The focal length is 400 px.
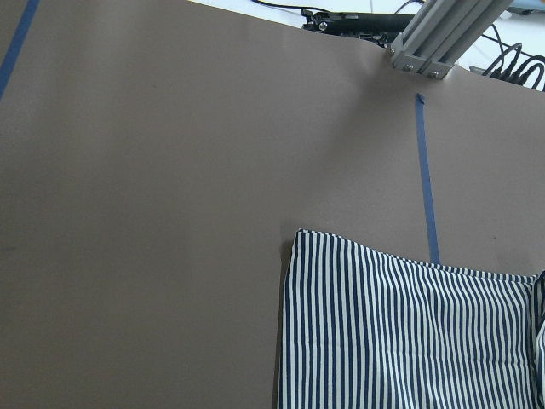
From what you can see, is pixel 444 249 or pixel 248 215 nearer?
pixel 248 215

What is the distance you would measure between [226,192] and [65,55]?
19.1 centimetres

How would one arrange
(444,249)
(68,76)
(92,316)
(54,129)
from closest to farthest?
1. (92,316)
2. (54,129)
3. (68,76)
4. (444,249)

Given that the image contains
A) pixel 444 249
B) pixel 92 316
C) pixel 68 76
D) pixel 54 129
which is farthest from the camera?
pixel 444 249

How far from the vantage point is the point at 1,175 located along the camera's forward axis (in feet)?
0.991

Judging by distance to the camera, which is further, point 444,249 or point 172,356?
point 444,249

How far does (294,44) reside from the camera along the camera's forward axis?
429mm

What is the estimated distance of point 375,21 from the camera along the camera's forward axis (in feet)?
1.776

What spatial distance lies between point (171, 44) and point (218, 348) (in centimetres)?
28.6

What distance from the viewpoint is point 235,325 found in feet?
1.000

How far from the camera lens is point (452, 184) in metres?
0.412

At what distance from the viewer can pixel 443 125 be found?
17.37 inches

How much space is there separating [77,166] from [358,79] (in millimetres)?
296

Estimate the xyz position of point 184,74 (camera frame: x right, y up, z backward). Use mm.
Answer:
(-85, 126, -379)

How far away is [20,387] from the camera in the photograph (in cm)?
25.6

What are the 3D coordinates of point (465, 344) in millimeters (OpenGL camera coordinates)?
(169, -121, -347)

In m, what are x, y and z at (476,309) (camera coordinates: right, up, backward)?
(0.185, -0.094, -0.360)

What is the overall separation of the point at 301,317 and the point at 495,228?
232mm

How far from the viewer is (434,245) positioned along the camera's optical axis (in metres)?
0.379

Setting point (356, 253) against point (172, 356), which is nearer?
point (172, 356)

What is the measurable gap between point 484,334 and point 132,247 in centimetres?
31.4

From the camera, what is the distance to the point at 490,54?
666 mm

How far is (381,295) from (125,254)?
0.702 ft
